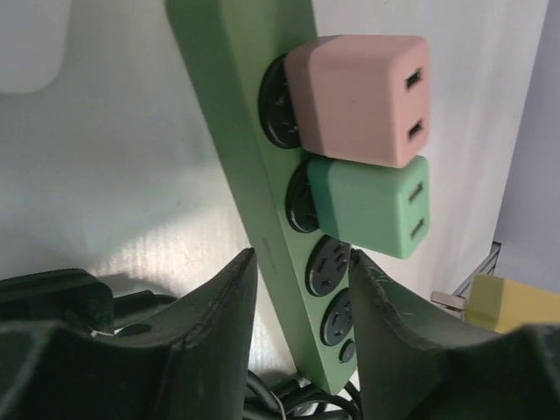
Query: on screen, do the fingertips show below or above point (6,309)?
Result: above
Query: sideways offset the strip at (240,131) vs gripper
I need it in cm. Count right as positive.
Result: -2.4
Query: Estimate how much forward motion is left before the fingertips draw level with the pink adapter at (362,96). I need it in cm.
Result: 2.4
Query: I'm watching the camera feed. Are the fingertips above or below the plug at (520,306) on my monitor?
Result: above
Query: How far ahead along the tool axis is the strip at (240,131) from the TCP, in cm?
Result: 3.3
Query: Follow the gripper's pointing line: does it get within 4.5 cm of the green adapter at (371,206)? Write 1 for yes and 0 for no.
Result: 1
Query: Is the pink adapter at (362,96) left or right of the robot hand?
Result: right
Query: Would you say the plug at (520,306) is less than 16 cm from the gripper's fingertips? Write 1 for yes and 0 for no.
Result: 1
